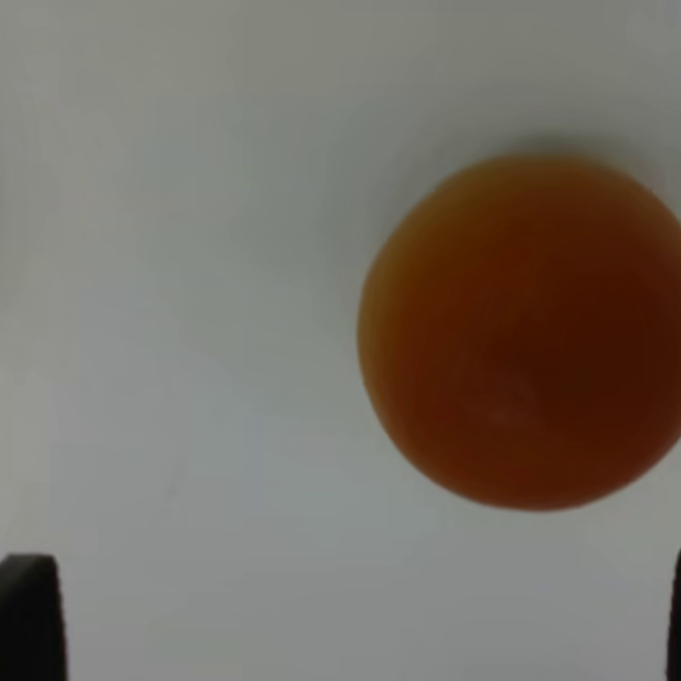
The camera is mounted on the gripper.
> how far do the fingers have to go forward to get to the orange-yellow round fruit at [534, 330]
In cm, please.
5.4 centimeters
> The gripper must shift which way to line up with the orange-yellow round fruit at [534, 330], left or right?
right
